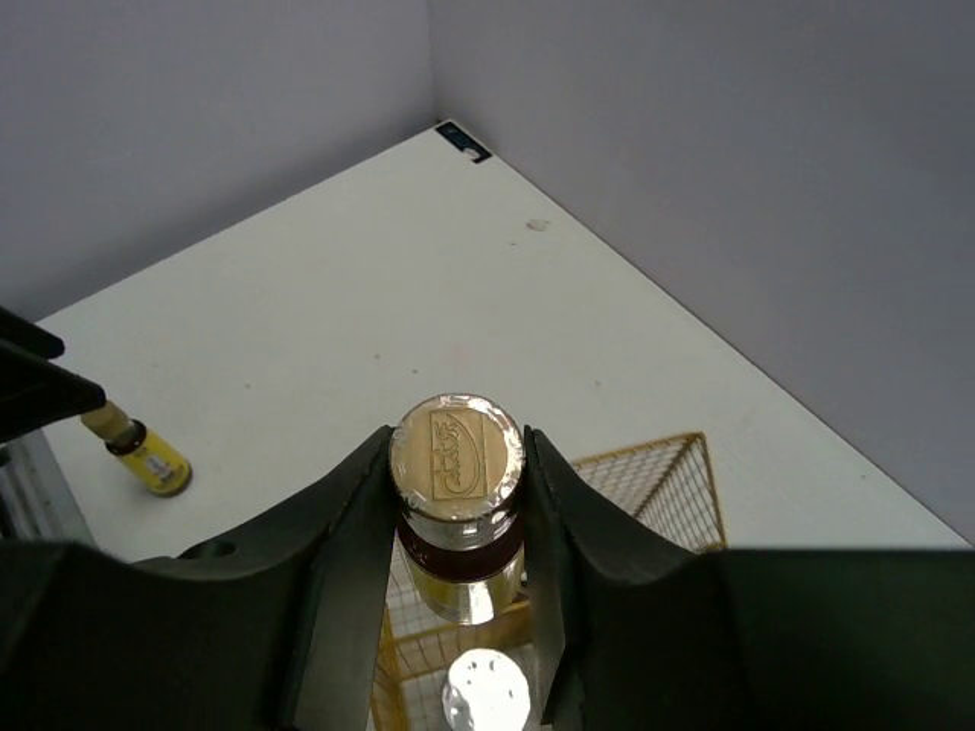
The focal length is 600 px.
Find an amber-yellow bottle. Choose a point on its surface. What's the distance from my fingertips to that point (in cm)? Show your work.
Where the fingertips would meet: at (462, 440), depth ≈ 14.9 cm
Amber-yellow bottle: at (140, 450), depth ≈ 54.9 cm
Forward = object depth − fingertip depth = 54.9 − 14.9 = 40.0 cm
Right of the fingertips ≈ -31.6 cm
Down from the fingertips ≈ 5.4 cm
Distance = √(forward² + right² + down²) = √(40.0² + (-31.6)² + 5.4²) = 51.3 cm
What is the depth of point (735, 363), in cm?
72.4
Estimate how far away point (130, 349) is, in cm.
72.2
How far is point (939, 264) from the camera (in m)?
0.49
